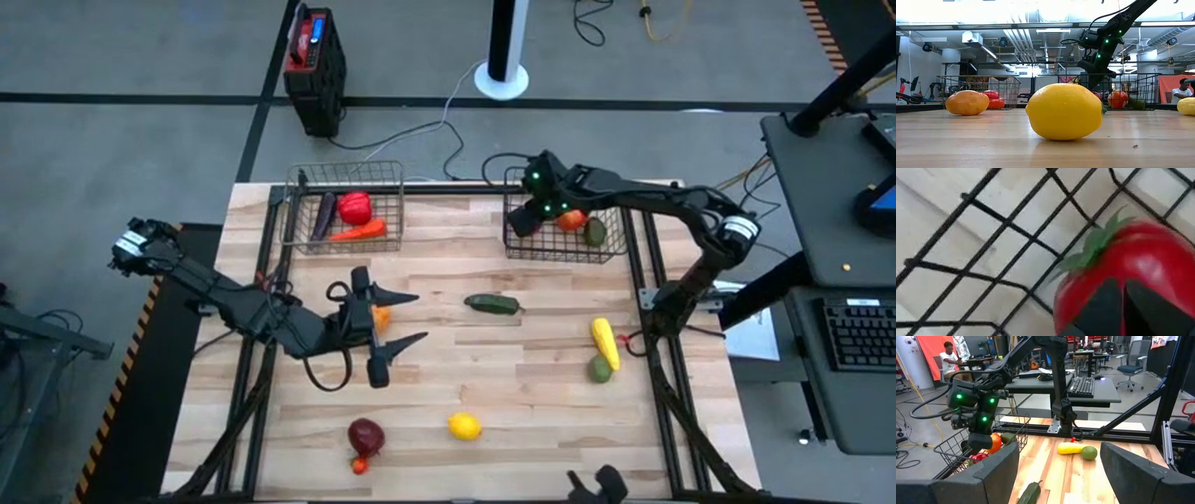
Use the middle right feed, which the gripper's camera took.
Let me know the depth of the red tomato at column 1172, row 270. 12.7 centimeters
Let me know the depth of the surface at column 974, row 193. 10.6 centimeters
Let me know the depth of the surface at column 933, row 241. 10.8 centimeters
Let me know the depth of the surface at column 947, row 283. 20.5 centimeters
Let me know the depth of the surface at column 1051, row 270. 19.3 centimeters
